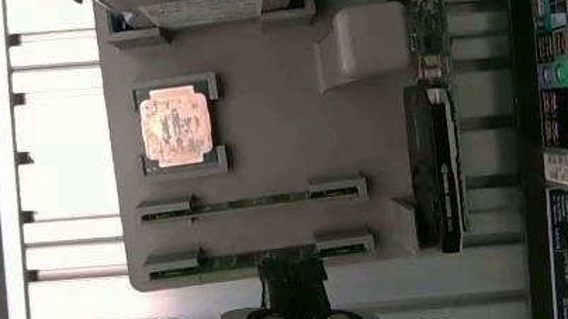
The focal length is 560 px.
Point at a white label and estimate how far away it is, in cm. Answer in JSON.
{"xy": [239, 6], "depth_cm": 30.2}
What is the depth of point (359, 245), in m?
0.347
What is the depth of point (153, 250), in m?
0.364
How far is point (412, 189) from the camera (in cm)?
34.3
